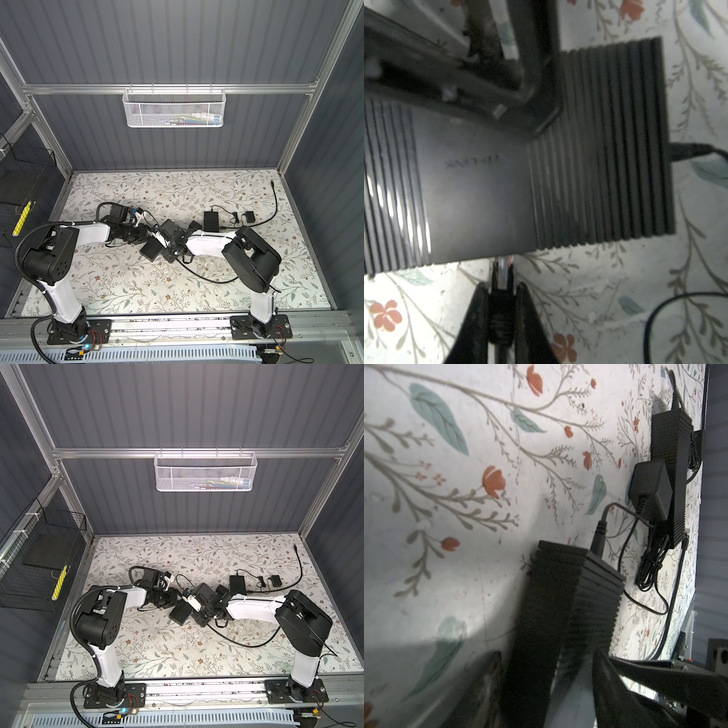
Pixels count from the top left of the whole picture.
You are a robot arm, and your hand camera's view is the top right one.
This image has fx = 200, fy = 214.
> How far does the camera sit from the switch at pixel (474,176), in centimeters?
about 7.1 centimeters
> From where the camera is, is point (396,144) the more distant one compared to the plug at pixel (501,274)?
no
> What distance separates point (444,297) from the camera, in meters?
about 0.093 meters
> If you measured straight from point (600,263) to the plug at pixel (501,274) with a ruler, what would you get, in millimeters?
about 49 millimeters
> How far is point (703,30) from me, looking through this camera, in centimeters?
about 11.9 centimeters
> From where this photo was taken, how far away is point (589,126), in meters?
about 0.079 meters
